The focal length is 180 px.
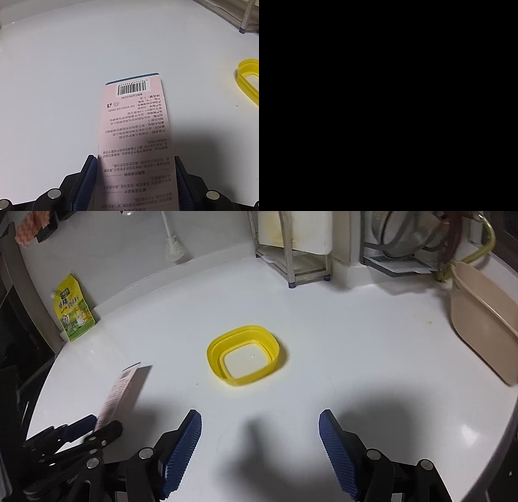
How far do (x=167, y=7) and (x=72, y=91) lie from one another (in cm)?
29.4

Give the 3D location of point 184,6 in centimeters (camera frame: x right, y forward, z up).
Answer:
(12.4, 35.9, 23.0)

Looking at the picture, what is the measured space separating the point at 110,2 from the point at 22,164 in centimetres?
36.9

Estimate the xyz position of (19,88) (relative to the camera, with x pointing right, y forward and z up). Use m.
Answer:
(-0.129, 0.183, 0.021)

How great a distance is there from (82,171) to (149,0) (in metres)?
0.398

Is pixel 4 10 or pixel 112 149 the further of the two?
pixel 4 10

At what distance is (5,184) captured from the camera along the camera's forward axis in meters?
0.113

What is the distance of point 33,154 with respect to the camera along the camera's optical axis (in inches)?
5.23

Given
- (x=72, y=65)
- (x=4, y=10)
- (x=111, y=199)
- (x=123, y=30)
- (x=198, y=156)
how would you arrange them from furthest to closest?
(x=4, y=10) > (x=123, y=30) > (x=72, y=65) > (x=198, y=156) > (x=111, y=199)

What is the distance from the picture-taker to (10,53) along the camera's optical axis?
0.768ft

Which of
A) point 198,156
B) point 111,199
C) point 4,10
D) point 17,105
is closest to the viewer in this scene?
point 111,199

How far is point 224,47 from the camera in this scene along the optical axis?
24.5 centimetres

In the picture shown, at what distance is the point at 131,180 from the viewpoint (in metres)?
0.119

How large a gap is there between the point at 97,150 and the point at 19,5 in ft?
1.250

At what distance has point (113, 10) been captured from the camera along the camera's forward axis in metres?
0.320

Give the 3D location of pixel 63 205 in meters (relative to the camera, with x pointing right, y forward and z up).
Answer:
(-0.031, 0.070, -0.046)

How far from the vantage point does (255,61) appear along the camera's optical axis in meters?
0.196

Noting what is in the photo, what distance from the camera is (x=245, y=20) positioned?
272 mm

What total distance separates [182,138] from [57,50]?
19.7 centimetres

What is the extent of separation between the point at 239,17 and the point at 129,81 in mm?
291

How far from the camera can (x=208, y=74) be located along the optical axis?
200 mm

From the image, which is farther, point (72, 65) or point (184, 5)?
point (184, 5)

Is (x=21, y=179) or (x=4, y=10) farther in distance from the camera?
(x=4, y=10)
